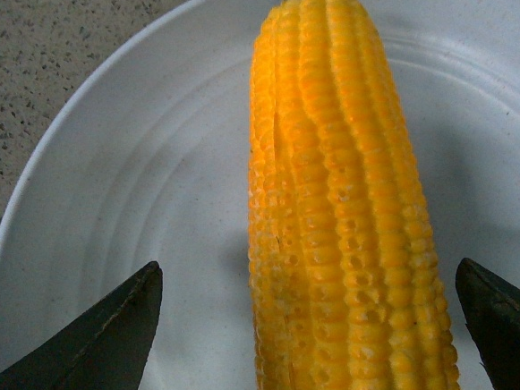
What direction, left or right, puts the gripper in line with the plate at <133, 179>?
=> left
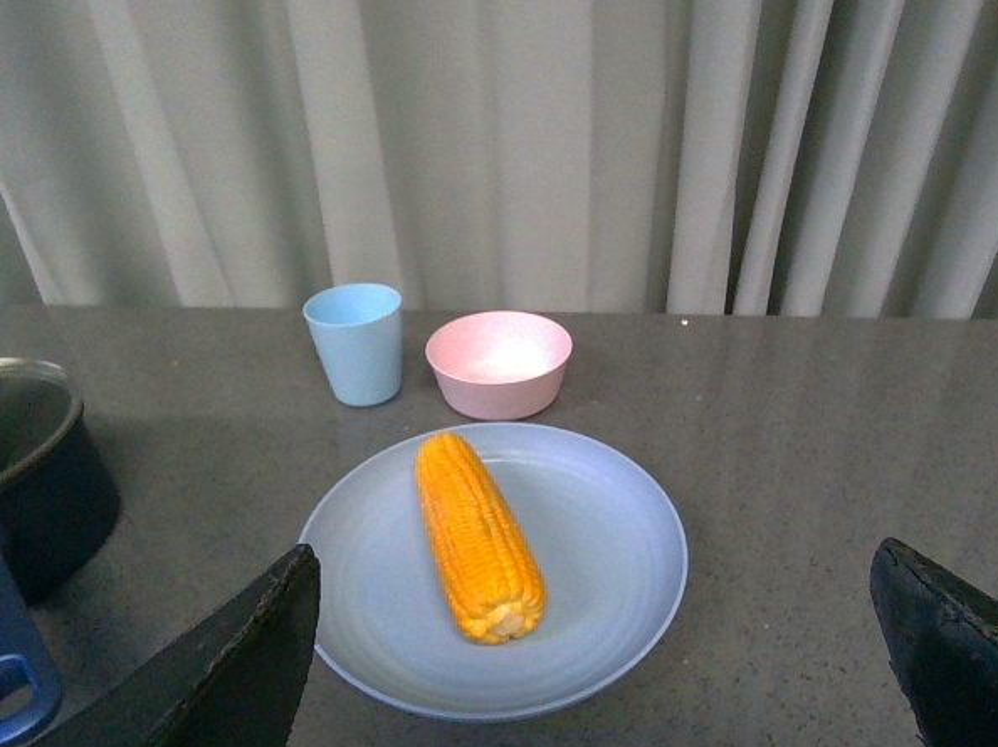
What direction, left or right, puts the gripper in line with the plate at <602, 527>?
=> right
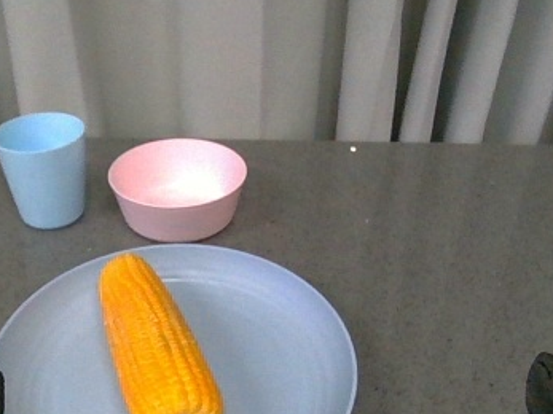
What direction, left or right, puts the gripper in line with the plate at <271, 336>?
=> right
